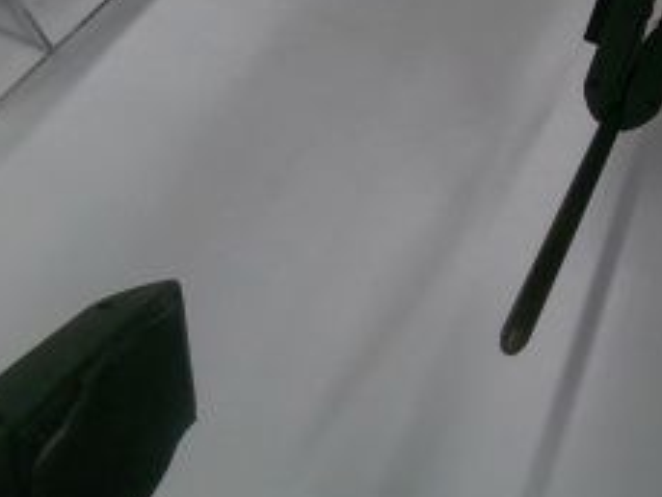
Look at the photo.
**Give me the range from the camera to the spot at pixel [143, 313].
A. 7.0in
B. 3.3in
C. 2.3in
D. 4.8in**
B

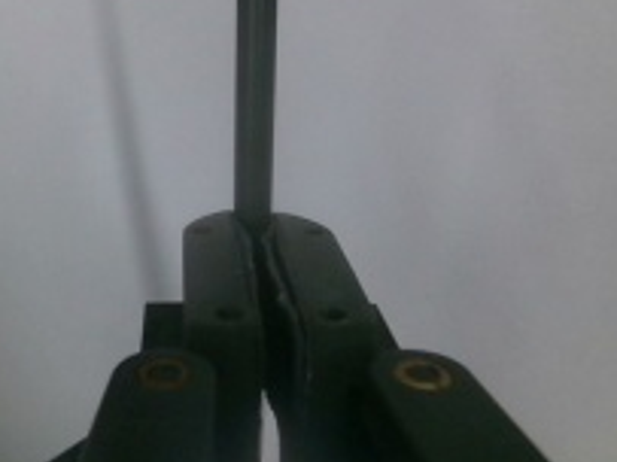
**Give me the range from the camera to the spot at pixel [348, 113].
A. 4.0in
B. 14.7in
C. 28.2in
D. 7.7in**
D

